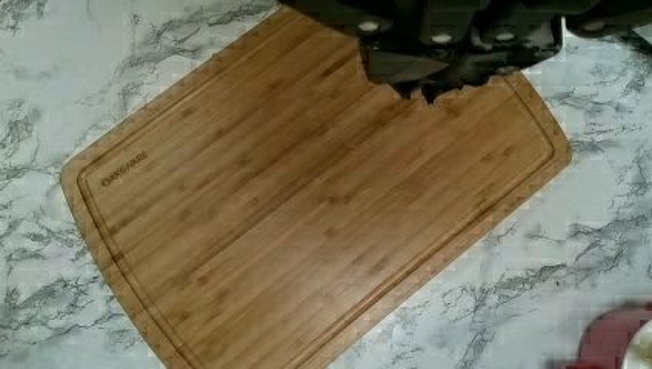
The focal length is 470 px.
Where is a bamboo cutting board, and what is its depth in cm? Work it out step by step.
Pixel: (308, 208)
Edges: (220, 52), (402, 300)
Span in pixels = √((402 - 220)² + (300 - 52)²) = 308 px
Actual span ≈ 29.5 cm
Depth = focal length · actual span / span in pixels = 470 · 29.5 / 308 = 45.0 cm
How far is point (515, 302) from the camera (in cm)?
43.0
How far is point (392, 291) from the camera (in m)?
0.42
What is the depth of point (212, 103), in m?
0.46
